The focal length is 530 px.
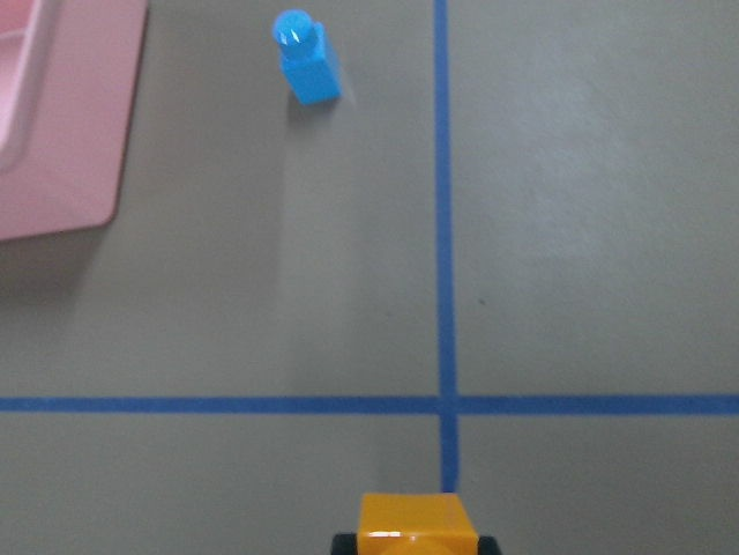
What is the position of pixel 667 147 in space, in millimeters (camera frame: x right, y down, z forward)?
(172, -74, 309)

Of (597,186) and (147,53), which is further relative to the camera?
(147,53)

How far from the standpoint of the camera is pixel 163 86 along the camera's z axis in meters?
0.43

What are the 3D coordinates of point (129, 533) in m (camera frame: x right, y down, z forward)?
(-0.140, 0.150, 0.310)

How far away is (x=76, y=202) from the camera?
36.5 cm

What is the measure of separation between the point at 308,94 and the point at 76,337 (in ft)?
0.77

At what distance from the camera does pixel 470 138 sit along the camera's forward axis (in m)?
0.34

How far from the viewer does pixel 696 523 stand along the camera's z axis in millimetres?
244

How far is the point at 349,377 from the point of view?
0.31 metres

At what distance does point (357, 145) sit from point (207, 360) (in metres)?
0.17

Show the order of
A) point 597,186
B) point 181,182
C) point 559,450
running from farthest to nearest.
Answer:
point 181,182, point 597,186, point 559,450

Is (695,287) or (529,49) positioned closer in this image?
(695,287)

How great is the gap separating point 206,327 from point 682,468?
0.28 m

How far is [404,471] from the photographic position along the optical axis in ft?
0.93

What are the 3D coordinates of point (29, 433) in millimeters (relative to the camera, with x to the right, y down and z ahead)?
(-226, 104, 352)

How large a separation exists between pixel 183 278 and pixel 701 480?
31.9 centimetres

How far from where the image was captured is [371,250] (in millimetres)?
335

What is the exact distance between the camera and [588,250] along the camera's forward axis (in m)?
0.30

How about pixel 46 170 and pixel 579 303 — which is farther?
pixel 46 170

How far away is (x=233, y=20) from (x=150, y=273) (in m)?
0.22

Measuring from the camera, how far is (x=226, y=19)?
0.44m

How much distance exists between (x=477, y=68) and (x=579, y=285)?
0.17 meters

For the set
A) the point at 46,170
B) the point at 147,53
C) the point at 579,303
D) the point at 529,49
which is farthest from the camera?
the point at 147,53
